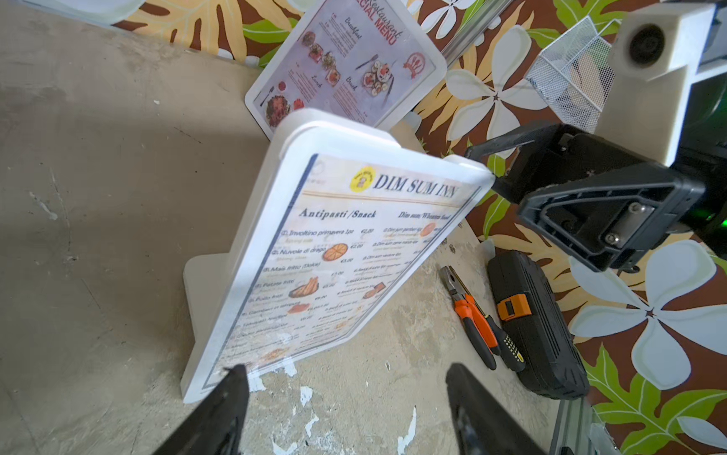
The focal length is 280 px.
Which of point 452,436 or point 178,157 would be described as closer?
point 178,157

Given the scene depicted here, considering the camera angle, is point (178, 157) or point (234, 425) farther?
point (178, 157)

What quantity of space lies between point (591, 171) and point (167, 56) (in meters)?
0.457

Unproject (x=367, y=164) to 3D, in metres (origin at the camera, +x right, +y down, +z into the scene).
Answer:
(0.001, -0.025, 0.120)

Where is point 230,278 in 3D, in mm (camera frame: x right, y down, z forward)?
(-61, 22, 127)

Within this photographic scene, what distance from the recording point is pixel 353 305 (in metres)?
0.240

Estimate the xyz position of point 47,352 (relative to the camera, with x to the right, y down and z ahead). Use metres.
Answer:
(-0.200, 0.074, 0.171)

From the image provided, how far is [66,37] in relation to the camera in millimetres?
268

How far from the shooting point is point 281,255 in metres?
0.134

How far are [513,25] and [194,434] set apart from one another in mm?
825

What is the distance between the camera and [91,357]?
18.2 cm

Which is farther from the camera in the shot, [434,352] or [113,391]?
[434,352]

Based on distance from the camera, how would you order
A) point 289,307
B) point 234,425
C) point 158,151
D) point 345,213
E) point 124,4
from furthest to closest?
point 124,4
point 158,151
point 289,307
point 345,213
point 234,425

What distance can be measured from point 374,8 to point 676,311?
2.301 ft

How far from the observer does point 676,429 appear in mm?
556

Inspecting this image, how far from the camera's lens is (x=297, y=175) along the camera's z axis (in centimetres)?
10.3

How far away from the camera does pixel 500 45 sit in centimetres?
65.3

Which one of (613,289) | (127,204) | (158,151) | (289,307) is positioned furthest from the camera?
(613,289)

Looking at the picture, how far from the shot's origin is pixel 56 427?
0.161 metres

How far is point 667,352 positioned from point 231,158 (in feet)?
2.651

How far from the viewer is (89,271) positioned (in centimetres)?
20.1

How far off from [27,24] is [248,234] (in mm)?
356

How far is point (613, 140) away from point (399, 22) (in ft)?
0.738
